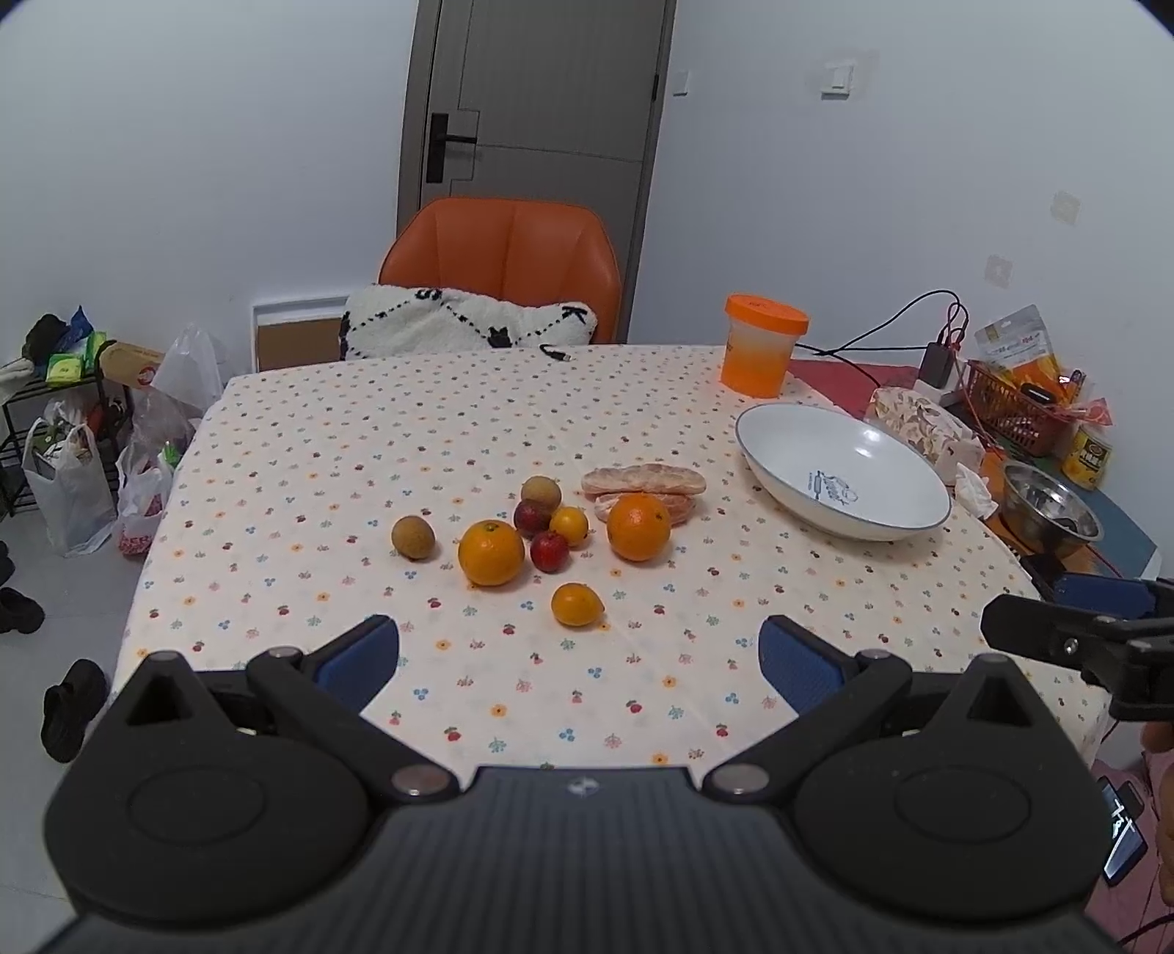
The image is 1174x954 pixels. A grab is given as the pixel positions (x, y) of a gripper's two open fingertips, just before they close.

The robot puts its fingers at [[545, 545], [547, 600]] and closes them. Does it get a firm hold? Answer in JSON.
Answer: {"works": false, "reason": "misses"}

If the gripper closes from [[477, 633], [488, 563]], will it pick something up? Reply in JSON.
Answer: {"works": false, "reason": "finger_hits_object"}

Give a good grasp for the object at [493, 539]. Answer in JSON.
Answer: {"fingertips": [[441, 559], [540, 574]]}

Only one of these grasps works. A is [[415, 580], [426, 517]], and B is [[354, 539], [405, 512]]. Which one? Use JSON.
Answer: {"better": "A", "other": "misses"}

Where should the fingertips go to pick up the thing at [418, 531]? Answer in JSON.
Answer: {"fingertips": [[373, 561], [453, 534]]}

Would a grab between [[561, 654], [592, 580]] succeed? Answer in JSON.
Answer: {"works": true}

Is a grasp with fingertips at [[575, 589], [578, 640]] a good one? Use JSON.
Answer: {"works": true}

